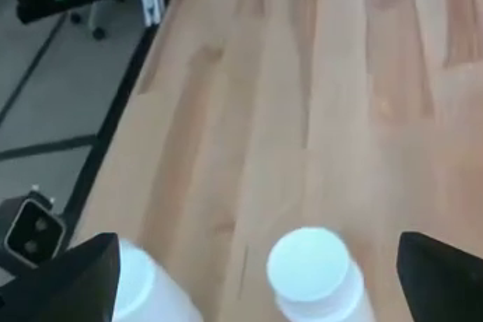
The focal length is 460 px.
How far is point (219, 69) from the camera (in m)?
0.44
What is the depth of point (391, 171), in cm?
29.4
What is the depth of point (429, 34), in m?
0.36
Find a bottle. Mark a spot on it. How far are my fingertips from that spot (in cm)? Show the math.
Where the fingertips would meet: at (268, 259), depth ≈ 10.9 cm
Bottle: at (315, 275), depth ≈ 19.5 cm
Forward = object depth - fingertip depth = 19.5 - 10.9 = 8.6 cm
Right of the fingertips ≈ 2.8 cm
Down from the fingertips ≈ 2.1 cm
Straight-line distance = √(forward² + right² + down²) = √(8.6² + 2.8² + 2.1²) = 9.3 cm
